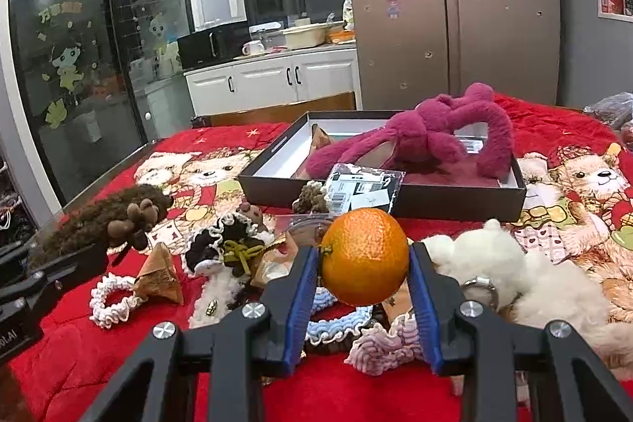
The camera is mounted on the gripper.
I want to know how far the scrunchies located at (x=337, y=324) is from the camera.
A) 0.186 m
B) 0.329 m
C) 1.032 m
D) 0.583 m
A
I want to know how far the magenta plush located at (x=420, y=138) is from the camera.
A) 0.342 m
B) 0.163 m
A
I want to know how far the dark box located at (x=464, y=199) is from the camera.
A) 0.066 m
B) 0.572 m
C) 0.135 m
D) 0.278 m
D
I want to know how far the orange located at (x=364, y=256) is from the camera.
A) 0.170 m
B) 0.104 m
B
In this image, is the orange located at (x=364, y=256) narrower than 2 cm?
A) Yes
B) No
B
